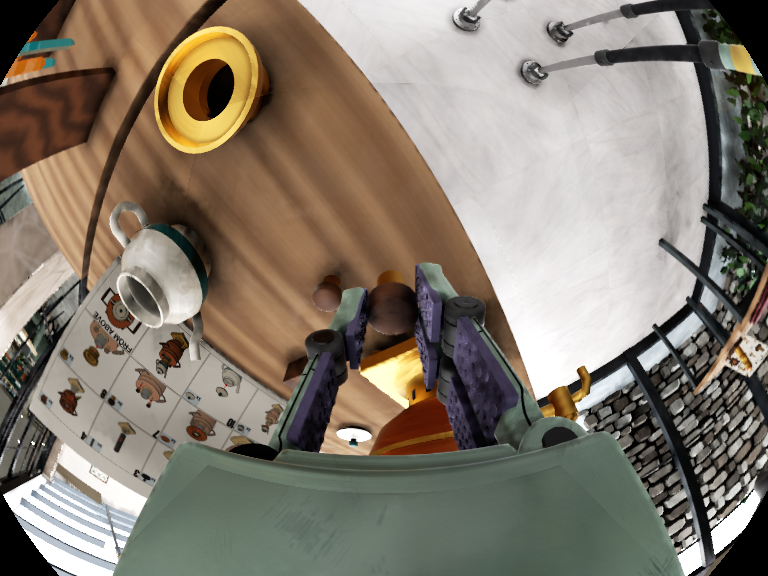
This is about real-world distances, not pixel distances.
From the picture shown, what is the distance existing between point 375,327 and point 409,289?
0.027 m

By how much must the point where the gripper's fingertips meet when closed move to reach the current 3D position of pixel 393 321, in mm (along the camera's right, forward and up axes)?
(1, 3, -3)

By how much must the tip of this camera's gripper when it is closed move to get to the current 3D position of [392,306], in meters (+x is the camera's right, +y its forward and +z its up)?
(0.000, -0.001, 0.005)

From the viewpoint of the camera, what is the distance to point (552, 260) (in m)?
1.080

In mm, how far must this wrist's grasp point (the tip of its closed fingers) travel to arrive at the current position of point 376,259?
131

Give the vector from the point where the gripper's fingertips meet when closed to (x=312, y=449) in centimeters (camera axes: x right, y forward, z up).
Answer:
(-2.4, -6.8, -3.0)

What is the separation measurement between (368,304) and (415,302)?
0.079 feet

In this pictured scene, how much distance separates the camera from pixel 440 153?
83.6 cm

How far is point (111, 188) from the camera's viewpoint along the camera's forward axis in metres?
0.184

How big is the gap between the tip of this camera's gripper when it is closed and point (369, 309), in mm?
12

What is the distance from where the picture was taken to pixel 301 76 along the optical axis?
15.3 cm

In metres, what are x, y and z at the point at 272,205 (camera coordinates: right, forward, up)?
(-0.103, 0.219, 0.076)

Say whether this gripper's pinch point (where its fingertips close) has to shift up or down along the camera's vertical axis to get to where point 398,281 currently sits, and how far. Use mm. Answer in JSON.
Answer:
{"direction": "up", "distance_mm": 18}

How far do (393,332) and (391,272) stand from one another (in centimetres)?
3.6

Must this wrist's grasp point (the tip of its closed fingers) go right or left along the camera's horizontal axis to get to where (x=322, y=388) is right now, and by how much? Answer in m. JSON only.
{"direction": "left", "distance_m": 0.023}

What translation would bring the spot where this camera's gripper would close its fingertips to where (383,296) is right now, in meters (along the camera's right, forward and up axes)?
(-0.004, -0.001, 0.010)

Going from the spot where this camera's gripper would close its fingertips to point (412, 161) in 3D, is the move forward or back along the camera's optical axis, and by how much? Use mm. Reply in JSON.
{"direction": "forward", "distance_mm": 68}

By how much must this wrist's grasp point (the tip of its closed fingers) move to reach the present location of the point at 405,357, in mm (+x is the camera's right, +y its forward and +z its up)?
(20, 157, -64)

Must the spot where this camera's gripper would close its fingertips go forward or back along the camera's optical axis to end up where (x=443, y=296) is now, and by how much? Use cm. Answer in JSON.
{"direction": "back", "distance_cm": 3.0}

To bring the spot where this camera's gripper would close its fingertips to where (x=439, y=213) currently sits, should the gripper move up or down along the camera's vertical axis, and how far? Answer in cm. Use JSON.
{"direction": "up", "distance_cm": 8.1}
